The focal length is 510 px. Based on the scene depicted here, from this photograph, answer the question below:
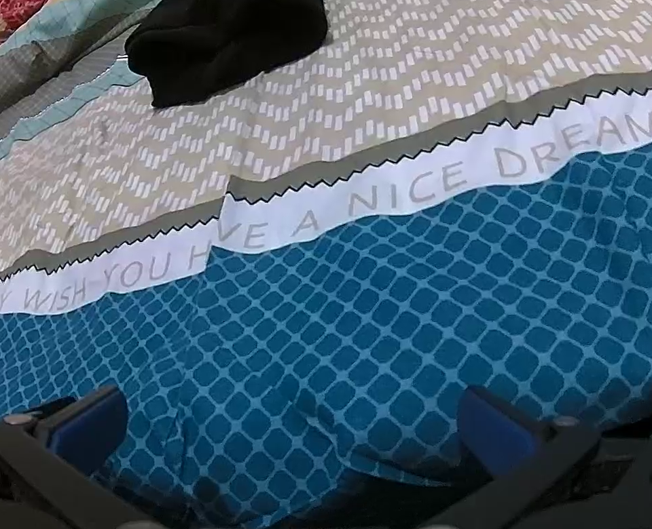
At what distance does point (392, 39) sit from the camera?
1.093ft

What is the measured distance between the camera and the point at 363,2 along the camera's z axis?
15.61 inches

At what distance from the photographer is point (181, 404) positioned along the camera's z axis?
19.7cm

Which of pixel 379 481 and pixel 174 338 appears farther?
pixel 174 338

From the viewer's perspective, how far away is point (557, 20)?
27.4cm

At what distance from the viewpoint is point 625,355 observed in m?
0.142

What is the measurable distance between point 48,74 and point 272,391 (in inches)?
26.00

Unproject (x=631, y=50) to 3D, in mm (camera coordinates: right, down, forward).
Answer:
(174, -121, 231)

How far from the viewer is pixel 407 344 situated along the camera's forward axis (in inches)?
6.89

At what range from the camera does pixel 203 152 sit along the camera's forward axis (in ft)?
1.113

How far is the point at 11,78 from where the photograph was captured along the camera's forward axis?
0.618 metres

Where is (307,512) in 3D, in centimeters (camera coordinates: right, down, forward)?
(-0.5, 8.4, 15.7)

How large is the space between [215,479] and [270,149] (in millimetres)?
199

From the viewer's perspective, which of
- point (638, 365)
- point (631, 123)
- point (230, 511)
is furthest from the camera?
point (631, 123)

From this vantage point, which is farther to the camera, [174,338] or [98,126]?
[98,126]

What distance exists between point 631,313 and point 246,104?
0.292 metres

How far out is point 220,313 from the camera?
0.747 feet

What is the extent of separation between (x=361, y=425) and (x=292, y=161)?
17.2cm

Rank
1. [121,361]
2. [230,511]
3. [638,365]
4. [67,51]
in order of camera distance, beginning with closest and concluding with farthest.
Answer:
[638,365], [230,511], [121,361], [67,51]

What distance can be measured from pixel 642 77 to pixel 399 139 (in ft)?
0.454

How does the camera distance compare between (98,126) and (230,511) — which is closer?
(230,511)

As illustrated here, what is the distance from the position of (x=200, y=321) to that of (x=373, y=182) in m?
0.107

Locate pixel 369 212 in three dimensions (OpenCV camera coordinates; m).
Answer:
(0.021, -0.024, 0.236)
